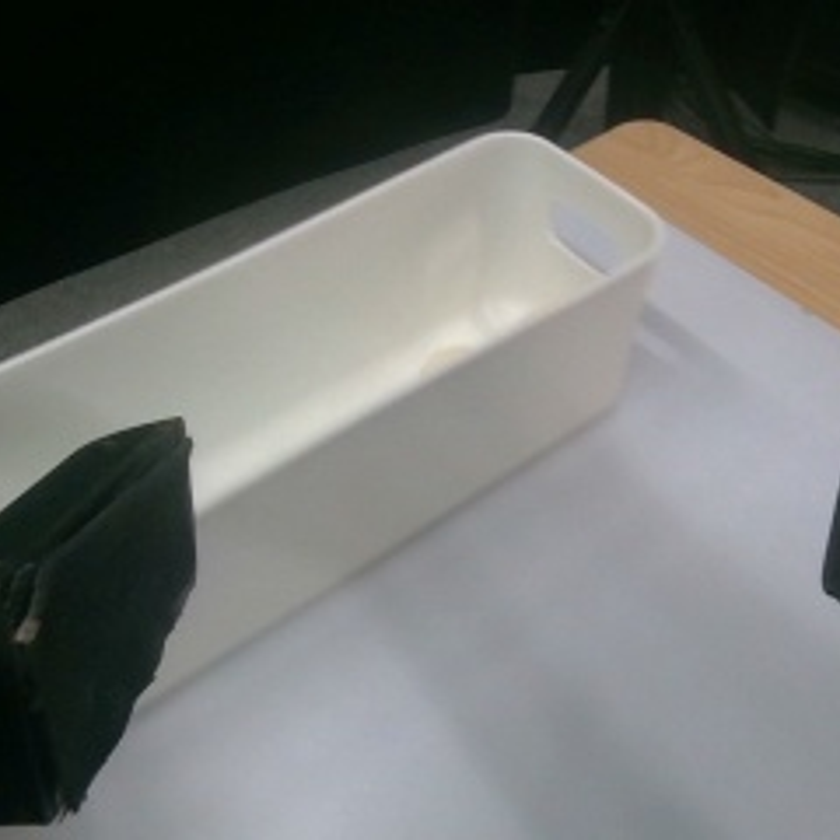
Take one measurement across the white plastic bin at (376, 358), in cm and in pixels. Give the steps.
Real size: about 12.3 cm
Opposite edges: (192, 277), (335, 581)
Size in the image = sqrt((335 - 192)^2 + (581 - 277)^2) = 336 px
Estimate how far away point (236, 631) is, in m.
0.270
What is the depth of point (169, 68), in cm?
107.4
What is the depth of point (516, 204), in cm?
33.4
